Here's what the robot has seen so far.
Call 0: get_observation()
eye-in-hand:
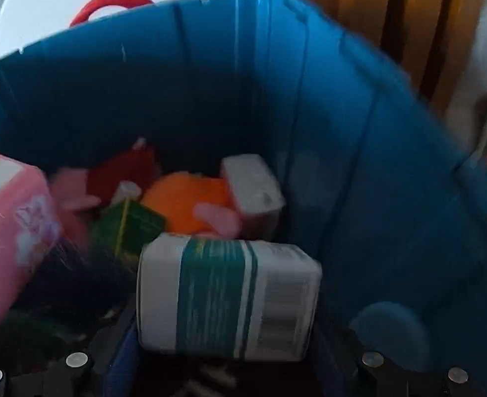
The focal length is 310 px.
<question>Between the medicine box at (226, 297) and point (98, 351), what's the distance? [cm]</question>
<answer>4.4</answer>
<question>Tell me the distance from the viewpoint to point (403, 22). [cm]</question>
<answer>47.0</answer>
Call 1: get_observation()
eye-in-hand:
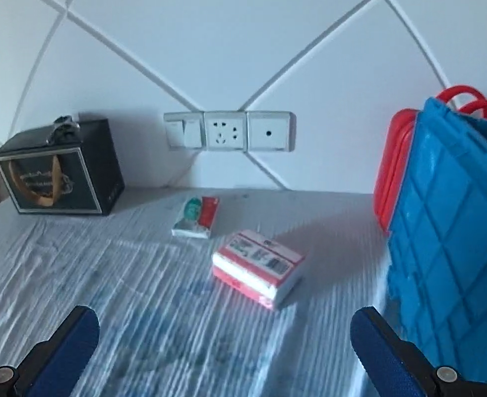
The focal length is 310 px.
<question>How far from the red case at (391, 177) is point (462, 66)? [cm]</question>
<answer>32.1</answer>
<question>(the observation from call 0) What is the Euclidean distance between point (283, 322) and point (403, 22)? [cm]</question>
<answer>62.2</answer>
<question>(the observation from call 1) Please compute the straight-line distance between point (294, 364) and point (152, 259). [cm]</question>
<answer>29.4</answer>
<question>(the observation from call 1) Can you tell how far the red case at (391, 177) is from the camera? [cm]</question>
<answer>47.7</answer>
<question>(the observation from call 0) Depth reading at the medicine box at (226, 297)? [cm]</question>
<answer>9.3</answer>
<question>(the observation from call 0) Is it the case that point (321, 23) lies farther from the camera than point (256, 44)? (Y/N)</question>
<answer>N.</answer>
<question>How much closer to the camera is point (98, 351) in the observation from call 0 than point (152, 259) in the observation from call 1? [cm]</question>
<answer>42.7</answer>
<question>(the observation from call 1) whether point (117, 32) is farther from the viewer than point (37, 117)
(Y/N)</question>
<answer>N.</answer>
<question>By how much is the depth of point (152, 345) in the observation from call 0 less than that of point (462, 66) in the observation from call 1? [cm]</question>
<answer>38.8</answer>
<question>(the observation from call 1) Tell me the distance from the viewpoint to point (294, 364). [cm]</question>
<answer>34.1</answer>
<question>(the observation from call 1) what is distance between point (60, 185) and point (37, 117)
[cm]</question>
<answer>20.8</answer>
